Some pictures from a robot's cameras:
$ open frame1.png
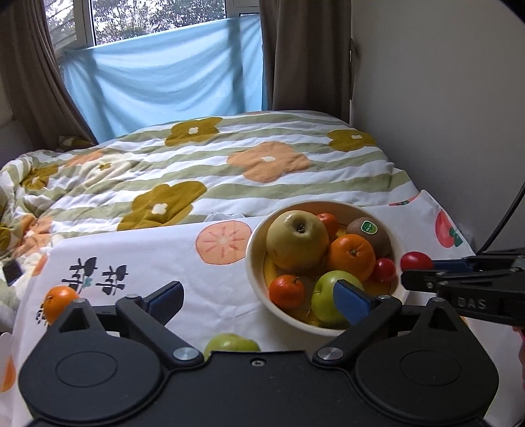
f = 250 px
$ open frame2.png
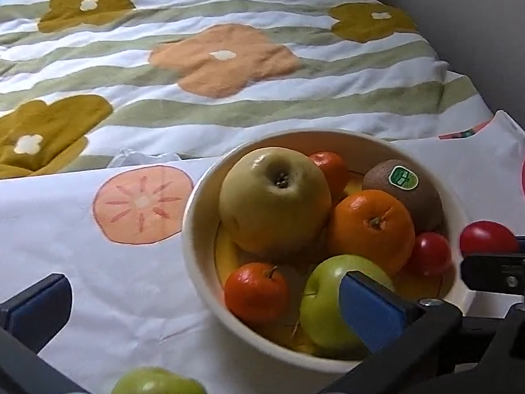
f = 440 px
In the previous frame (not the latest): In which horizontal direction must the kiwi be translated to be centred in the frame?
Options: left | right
left
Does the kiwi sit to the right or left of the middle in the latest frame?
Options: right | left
right
